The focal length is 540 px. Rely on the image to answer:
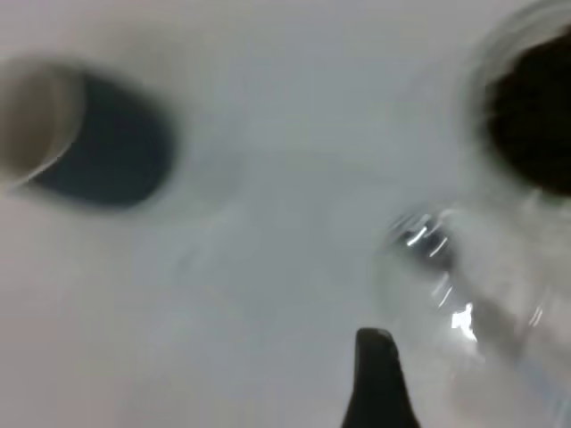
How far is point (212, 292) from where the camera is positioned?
1.132 ft

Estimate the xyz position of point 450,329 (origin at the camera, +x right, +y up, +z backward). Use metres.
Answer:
(0.090, -0.059, -0.290)

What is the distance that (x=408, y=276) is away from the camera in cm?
29.9

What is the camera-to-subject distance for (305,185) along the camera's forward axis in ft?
1.066

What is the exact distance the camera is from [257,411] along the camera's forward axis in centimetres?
33.0

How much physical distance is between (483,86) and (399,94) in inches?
1.72

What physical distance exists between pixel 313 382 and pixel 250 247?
89 millimetres

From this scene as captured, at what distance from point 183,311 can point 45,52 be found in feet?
0.755

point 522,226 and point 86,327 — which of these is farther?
point 86,327

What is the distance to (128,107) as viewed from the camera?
0.310m

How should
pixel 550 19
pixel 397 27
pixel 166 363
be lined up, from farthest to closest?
pixel 166 363
pixel 397 27
pixel 550 19

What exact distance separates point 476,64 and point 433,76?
0.023 metres

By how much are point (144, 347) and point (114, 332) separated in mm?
26

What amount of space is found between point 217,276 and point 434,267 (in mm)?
133

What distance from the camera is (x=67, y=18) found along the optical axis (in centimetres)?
41.2

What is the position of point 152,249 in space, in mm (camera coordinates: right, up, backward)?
(-86, -20, -365)

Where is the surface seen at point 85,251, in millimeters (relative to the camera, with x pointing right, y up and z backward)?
(-138, -23, -386)

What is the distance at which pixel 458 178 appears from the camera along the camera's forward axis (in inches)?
11.46

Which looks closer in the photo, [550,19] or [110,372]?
[550,19]

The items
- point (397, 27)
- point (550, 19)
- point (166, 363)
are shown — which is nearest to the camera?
point (550, 19)

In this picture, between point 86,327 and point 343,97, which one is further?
point 86,327

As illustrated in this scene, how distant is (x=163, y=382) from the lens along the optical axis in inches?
13.97

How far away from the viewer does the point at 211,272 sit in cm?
34.6
